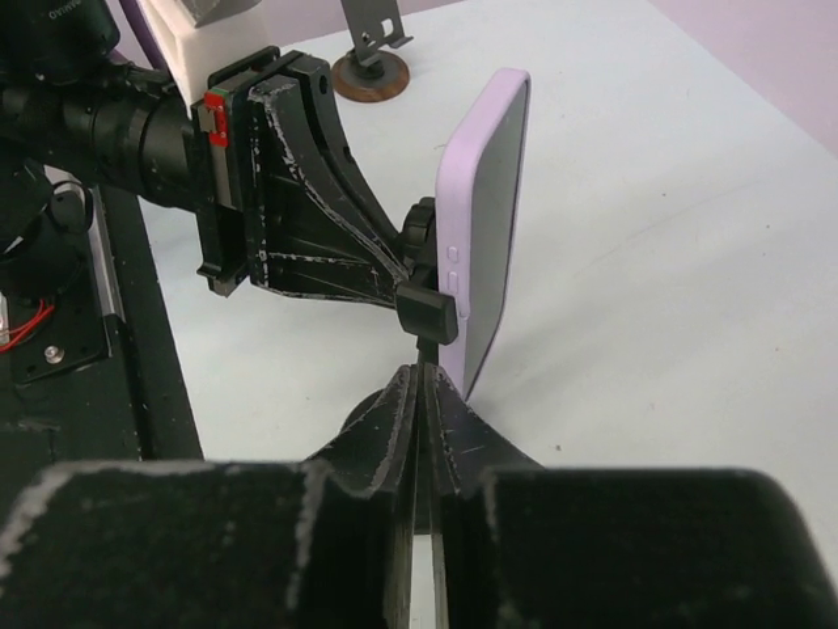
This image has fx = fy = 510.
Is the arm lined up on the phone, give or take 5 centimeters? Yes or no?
Yes.
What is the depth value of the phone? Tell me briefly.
In camera coordinates, the phone has a depth of 17.6 centimeters.
